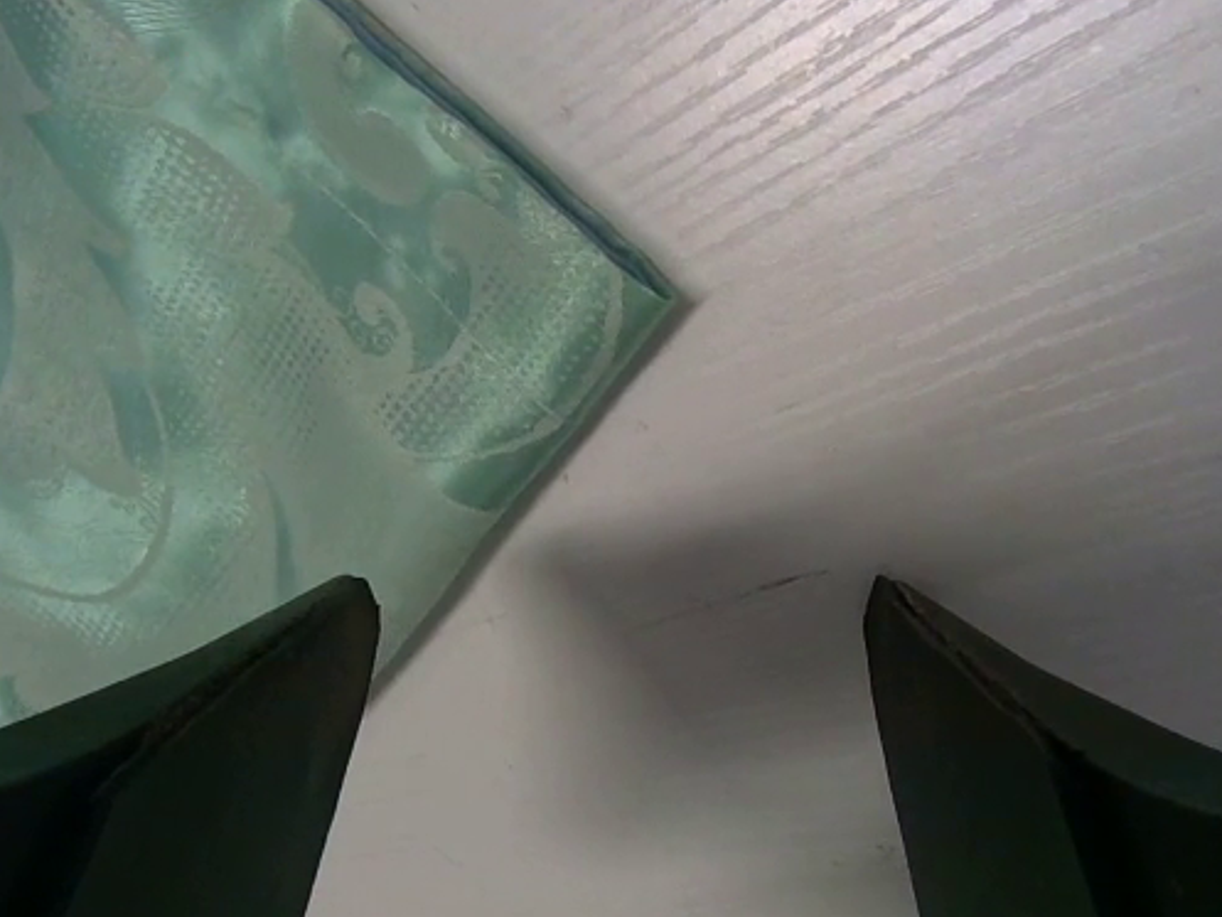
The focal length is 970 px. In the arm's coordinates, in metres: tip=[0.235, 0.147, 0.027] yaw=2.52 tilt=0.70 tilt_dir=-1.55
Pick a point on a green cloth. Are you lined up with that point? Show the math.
Green cloth: pixel (237, 323)
Going straight down, the gripper lands at: (663, 572)
Error right in the picture ≈ -0.091 m
Error up in the picture ≈ 0.034 m
Picture right, in the arm's axes = (cos(yaw), sin(yaw)) = (cos(2.52), sin(2.52)) = (-0.813, 0.582)
Picture up, in the arm's axes = (-sin(yaw), cos(yaw)) = (-0.582, -0.813)
Move = error right × picture right + error up × picture up = -0.091 × (-0.813, 0.582) + 0.034 × (-0.582, -0.813) = (0.054, -0.081) m
Target = tip + move = (0.235, 0.147) + (0.054, -0.081) = (0.289, 0.066) m
Length of the move = √(0.054² + (-0.081)²) = 0.097 m
Lined up (within 0.02 m)? 0.097 ≥ 0.02, so no
